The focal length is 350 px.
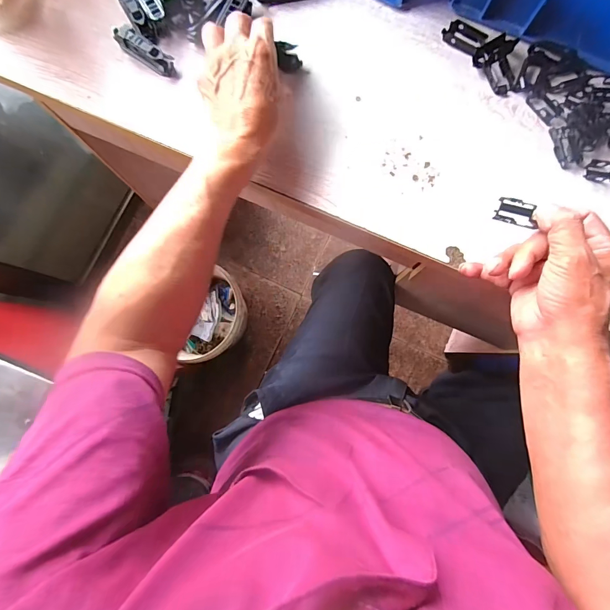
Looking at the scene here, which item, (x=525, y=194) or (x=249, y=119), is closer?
(x=249, y=119)

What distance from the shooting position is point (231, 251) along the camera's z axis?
114.6 centimetres

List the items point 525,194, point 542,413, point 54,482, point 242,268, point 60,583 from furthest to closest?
1. point 242,268
2. point 525,194
3. point 542,413
4. point 54,482
5. point 60,583

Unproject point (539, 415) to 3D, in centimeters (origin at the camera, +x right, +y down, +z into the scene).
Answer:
(19.6, 9.2, 29.3)

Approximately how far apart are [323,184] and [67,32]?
0.349m

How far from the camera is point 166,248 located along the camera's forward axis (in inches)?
12.17

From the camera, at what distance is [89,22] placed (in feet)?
1.333

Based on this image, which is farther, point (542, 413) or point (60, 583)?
point (542, 413)

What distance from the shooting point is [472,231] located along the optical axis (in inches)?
14.71

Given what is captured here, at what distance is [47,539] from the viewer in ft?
0.572

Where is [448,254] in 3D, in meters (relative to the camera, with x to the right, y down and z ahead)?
(0.153, -0.054, 0.375)

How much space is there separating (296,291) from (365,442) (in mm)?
820

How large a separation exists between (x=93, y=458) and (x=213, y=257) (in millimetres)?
195

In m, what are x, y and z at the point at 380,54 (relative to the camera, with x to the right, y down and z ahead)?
(0.087, -0.289, 0.406)

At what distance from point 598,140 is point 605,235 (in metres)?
0.172

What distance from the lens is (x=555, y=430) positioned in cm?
27.9

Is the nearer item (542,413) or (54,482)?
(54,482)

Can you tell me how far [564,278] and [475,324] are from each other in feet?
1.066

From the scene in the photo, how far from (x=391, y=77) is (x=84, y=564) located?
49.4 cm

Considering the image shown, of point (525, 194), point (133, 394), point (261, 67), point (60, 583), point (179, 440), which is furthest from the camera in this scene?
point (179, 440)

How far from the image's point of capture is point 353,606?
17.7 centimetres

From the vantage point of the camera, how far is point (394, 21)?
412 millimetres

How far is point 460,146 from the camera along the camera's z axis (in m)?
0.392
